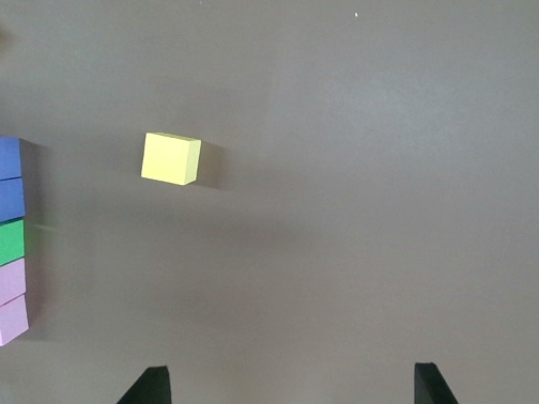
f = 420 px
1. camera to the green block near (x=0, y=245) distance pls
~60.6 cm
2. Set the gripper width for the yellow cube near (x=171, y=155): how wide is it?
~7.3 cm
